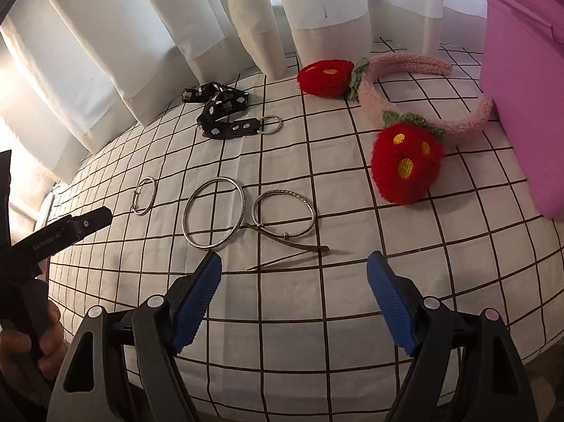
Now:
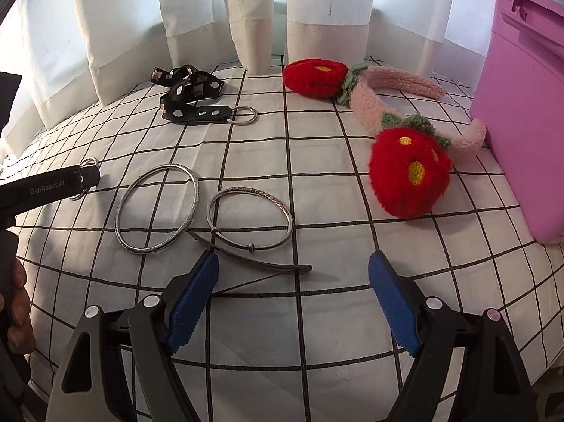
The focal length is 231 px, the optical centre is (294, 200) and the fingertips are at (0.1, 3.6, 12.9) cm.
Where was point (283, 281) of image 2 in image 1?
[311, 257]
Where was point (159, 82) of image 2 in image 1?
[190, 101]
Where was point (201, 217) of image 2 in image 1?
[249, 217]
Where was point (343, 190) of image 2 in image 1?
[353, 183]
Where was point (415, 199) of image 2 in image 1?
[407, 190]
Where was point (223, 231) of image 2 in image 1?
[265, 226]
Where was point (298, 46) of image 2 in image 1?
[306, 49]
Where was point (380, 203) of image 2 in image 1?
[380, 194]
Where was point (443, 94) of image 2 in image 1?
[451, 69]
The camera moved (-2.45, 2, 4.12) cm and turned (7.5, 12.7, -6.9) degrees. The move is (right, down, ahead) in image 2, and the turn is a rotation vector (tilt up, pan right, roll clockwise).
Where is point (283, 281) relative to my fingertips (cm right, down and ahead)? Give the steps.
In image 1: (311, 257)
Lens distortion: small
With the camera's turn undone = (311, 257) rotated by (-7.5, -12.7, 6.9) degrees = (250, 290)
Parallax in x = 250 − 283 = -33 px
Pixels from centre = 250 − 294 = -44 px
Depth = (focal length × move right − pixels from centre × move ahead) / parallax = (231 × (-2.45) − (-44) × 4.12) / (-33) = (-565.95 − (-181.28)) / (-33) = -384.67 / (-33) = 11.7 cm
Right of the camera ≈ -0.6 cm
Down from the camera ≈ 4.3 cm
Offset = (right, down, depth) − fingertips = (-0.6, 4.3, 11.7) − (0.1, 3.6, 12.9) = (-0.7, 0.7, -1.2) cm
Between the fingers? yes
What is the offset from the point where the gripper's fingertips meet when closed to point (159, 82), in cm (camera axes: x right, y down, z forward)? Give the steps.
In image 1: (190, 101)
Lens distortion: too large to triangulate
Depth ≈ 22.3 cm
Right of the camera ≈ -16.8 cm
Down from the camera ≈ -14.7 cm
Offset = (right, down, depth) − fingertips = (-16.8, -14.7, 22.3) − (0.1, 3.6, 12.9) = (-16.9, -18.3, 9.4) cm
Between the fingers? no
